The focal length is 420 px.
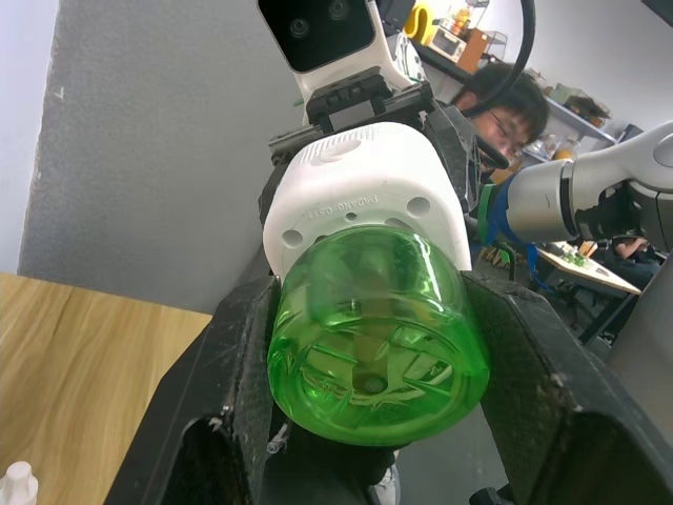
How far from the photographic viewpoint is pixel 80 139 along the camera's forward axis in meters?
0.566

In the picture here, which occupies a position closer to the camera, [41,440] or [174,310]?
[41,440]

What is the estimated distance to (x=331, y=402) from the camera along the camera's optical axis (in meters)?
0.087

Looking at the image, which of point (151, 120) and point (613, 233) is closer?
point (613, 233)

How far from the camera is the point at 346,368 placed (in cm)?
8.3

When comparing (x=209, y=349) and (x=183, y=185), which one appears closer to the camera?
(x=209, y=349)

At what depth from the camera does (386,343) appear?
7.9 cm

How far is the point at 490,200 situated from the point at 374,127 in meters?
0.264

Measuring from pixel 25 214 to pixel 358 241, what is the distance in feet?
2.155

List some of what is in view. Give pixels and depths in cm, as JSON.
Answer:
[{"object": "bottle", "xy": [372, 337], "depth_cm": 7.8}]

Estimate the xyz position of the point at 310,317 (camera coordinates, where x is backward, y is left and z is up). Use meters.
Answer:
(-0.079, 0.004, -0.012)

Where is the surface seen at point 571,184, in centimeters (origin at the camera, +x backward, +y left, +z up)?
(-29.5, -16.9, 4.8)

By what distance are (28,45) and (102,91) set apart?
97 mm

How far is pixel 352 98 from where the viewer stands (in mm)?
179

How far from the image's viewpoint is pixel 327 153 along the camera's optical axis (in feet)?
0.370

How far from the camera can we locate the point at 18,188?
539mm

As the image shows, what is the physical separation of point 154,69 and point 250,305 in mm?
597

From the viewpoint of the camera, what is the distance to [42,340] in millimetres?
382
